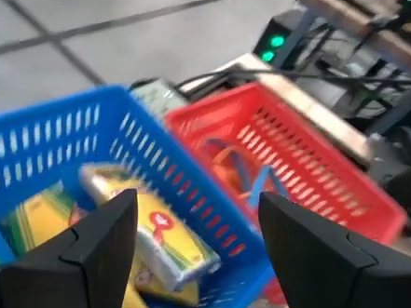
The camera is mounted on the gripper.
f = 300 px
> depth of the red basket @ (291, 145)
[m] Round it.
0.27 meters
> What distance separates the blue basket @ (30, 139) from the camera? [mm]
166 millimeters
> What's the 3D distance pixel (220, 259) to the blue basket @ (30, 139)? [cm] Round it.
13 centimeters
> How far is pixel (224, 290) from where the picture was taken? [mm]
167 millimeters
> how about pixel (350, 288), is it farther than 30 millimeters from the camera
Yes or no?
yes
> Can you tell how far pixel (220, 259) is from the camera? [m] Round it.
0.18 meters
